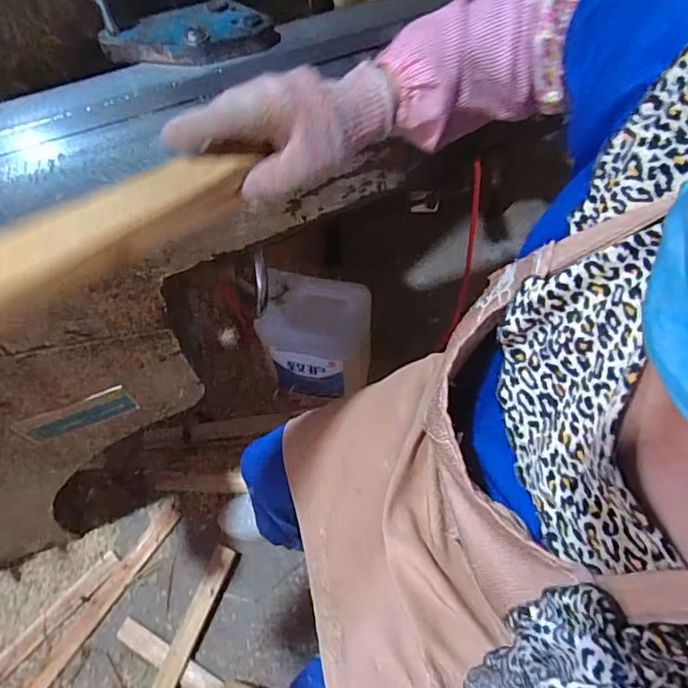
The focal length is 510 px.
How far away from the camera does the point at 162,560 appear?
1051 mm

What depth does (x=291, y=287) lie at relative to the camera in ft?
3.30

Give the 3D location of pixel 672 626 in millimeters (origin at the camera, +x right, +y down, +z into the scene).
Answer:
(124, 107, 203)

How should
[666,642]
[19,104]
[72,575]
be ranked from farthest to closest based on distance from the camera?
[72,575] → [19,104] → [666,642]

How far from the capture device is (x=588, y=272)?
0.815 ft

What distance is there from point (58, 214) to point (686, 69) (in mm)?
337

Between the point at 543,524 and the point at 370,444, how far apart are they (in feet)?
1.23

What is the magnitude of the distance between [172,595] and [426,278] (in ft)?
3.19

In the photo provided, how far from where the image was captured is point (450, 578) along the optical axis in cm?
58.5

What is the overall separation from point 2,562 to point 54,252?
105.1cm

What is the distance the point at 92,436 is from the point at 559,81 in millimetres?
746

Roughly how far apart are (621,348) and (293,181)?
0.835 ft

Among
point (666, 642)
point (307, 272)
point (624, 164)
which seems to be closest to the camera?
point (666, 642)

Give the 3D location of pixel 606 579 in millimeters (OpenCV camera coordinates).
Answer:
(117, 105, 238)

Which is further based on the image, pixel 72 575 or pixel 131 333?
pixel 72 575

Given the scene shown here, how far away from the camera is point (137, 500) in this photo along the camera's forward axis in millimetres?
1121

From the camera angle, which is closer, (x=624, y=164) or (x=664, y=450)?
(x=664, y=450)

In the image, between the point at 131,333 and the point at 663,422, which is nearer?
the point at 663,422

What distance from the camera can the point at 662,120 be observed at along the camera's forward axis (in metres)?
0.23

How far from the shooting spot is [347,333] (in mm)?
1008

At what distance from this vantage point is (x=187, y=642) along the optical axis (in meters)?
0.97

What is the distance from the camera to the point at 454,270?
139.3 centimetres

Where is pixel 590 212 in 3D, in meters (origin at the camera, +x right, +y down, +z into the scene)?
(0.126, -0.068, 0.267)
